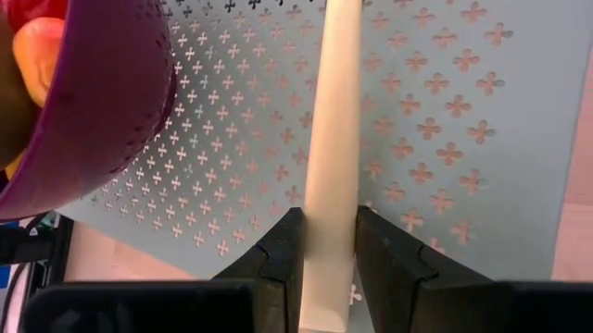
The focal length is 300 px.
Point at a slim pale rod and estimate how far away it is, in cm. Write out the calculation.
Position in the image: (331, 166)
Edges: (307, 165), (359, 168)
Span in the image = √((359 − 307)² + (168 − 165)²) = 52 px
Real span ≈ 1.8 cm
Depth = focal length × real span / span in the image = 300 × 1.8 / 52 = 10.4 cm
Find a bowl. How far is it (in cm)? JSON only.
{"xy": [88, 110], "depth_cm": 9.8}
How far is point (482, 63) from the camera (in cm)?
9.6
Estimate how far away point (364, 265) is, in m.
0.09
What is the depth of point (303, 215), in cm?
9.7
